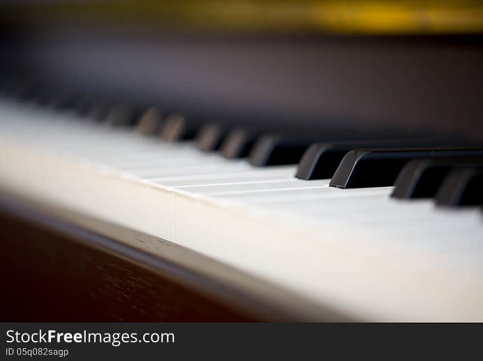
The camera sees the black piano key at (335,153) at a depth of 467mm.
